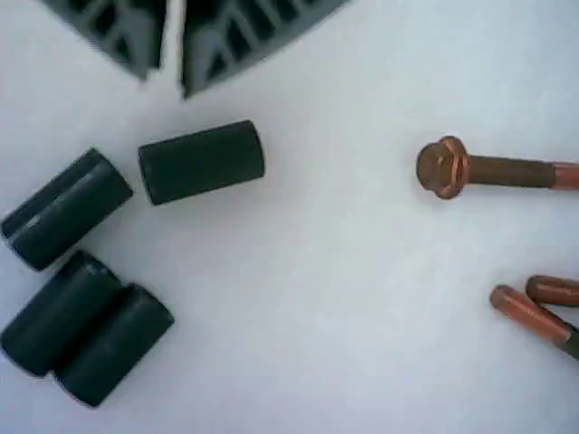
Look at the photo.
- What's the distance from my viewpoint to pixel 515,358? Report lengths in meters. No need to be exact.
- 0.22 meters
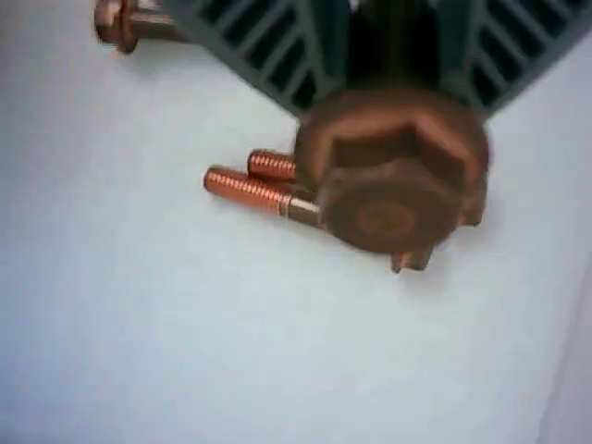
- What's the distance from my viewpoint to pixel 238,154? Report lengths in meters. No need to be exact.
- 0.27 meters
